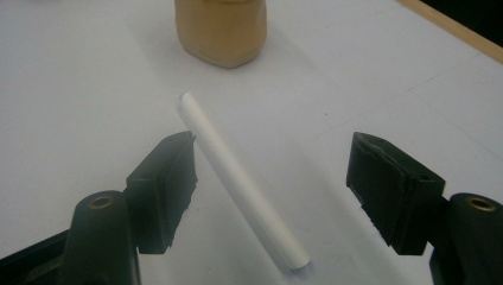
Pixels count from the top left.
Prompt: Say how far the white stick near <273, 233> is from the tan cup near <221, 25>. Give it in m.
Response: 0.159 m

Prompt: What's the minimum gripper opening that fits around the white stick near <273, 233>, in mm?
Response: About 17 mm across.

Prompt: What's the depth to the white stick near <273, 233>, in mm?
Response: Its depth is about 143 mm.

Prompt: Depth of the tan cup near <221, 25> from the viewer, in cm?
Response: About 20.3 cm.

